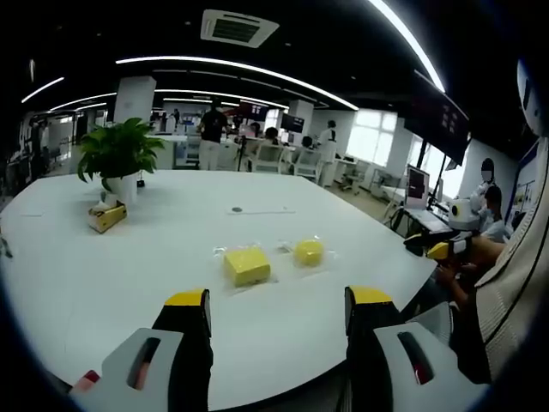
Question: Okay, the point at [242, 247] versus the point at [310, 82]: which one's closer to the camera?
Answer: the point at [242, 247]

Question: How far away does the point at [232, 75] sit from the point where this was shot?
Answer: approx. 4.32 m

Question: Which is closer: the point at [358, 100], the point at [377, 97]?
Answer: the point at [377, 97]

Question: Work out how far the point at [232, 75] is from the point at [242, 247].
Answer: approx. 5.71 m

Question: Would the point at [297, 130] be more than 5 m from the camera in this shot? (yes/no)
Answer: no

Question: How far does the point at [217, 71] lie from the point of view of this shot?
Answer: approx. 4.02 m

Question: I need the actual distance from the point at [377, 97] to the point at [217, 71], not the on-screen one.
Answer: approx. 4.47 m

